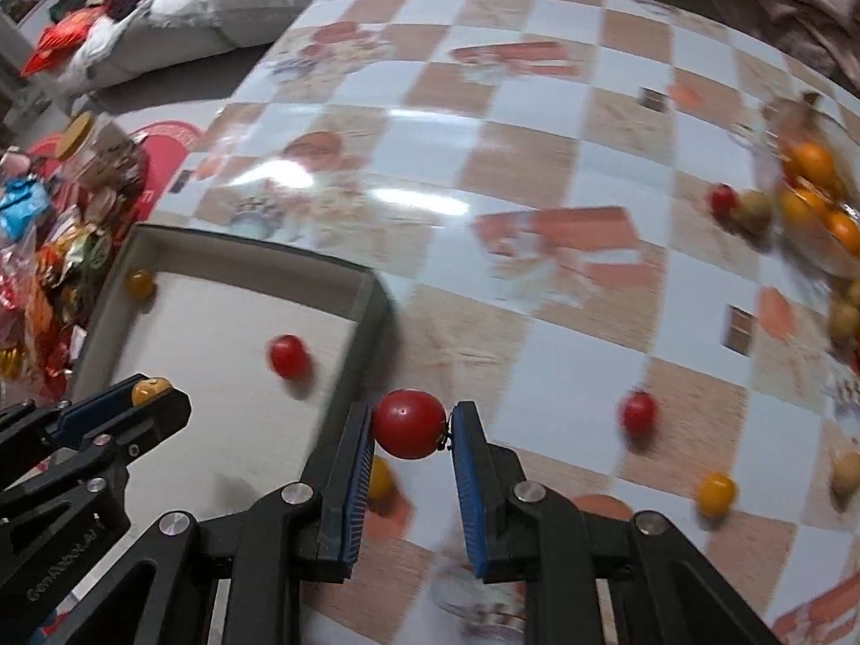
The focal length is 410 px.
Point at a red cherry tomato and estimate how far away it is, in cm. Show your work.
Pixel: (407, 418)
Edge pixels: (409, 389), (409, 459)
Apparent size = 459 - 389 = 70 px
Physical size ≈ 2.1 cm
Depth = focal length × physical size / apparent size = 410 × 2.1 / 70 = 12.3 cm
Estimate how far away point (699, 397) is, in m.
0.167
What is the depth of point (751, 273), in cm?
17.8
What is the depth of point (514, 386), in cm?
19.4
